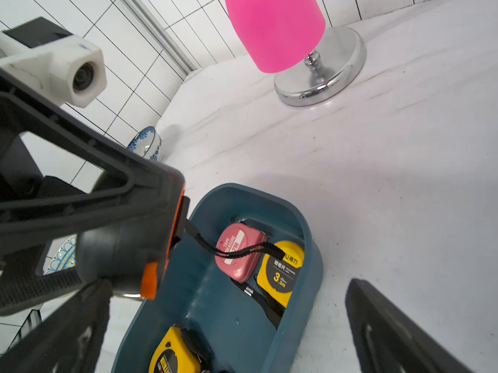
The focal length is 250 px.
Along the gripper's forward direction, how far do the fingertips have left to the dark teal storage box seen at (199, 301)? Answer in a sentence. Moving straight along its axis, the tool tip reaches the level of the dark teal storage box after 5.6 inches.
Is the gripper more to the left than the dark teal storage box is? no
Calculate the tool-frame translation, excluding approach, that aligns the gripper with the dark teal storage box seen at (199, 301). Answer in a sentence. The in-plane displacement from the gripper axis to the dark teal storage box seen at (199, 301) amounts to 1.5 inches left and 8.4 inches down.
